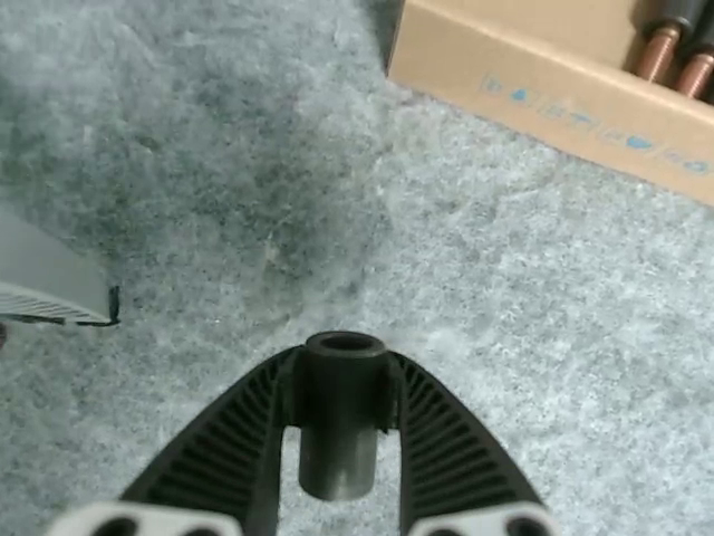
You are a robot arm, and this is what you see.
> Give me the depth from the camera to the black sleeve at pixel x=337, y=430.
around 0.115 m
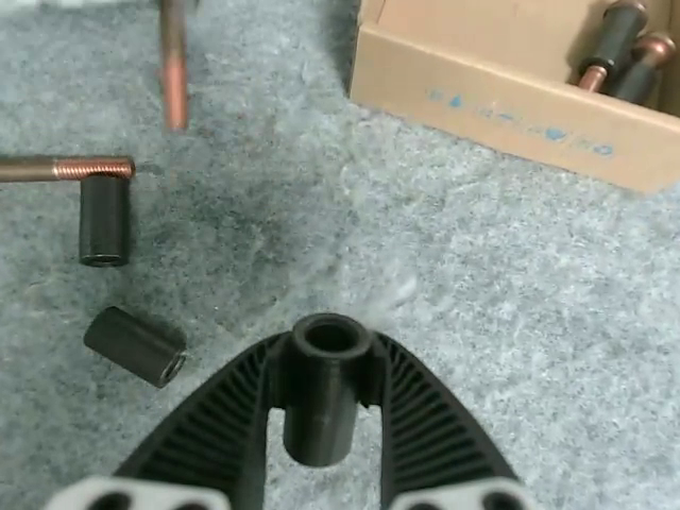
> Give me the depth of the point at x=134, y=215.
around 0.204 m
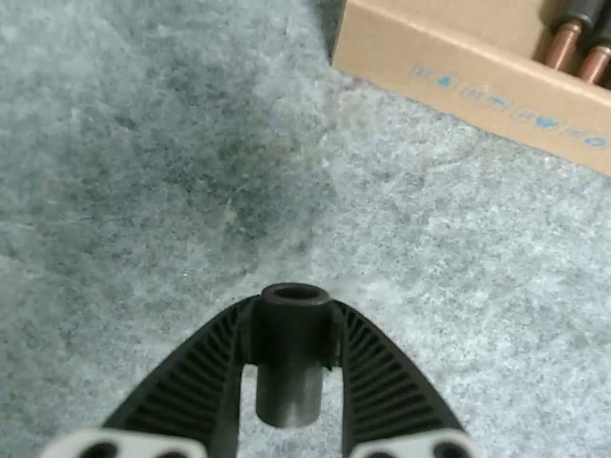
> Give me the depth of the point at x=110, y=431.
around 0.073 m
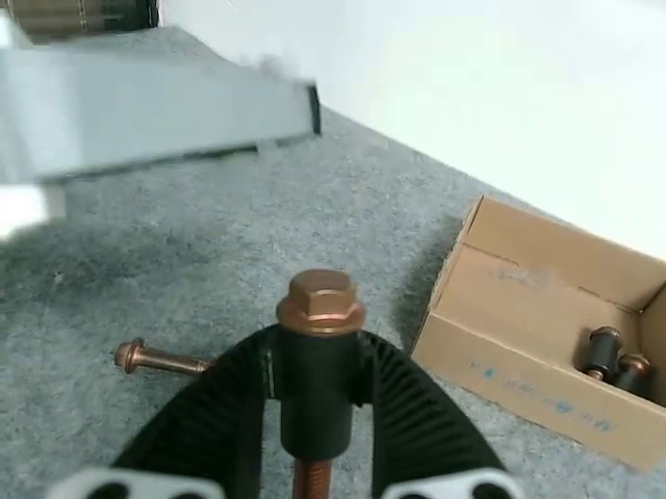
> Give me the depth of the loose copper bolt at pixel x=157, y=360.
around 0.265 m
